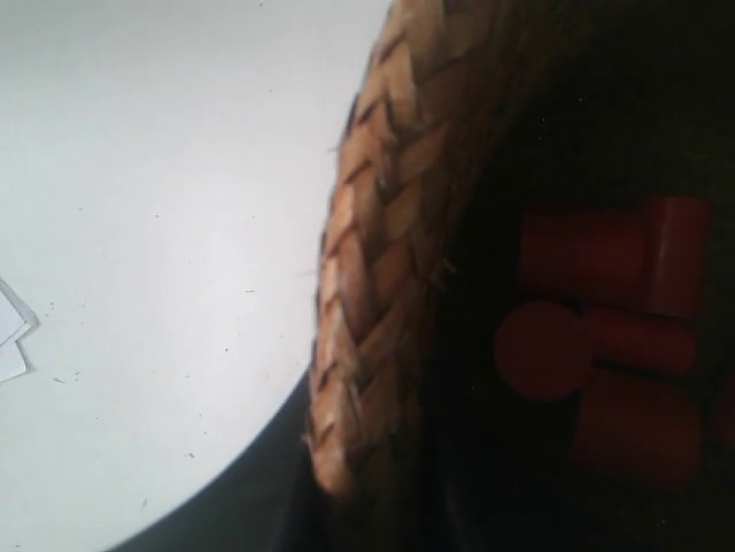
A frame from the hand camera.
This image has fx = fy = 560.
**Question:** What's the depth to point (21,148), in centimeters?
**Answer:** 33.8

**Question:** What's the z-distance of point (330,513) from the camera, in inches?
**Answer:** 2.8

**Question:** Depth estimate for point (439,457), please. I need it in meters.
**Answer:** 0.081

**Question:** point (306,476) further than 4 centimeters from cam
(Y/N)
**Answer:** Y

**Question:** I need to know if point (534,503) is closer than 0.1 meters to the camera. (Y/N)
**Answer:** Y

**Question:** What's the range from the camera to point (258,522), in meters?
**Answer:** 0.065

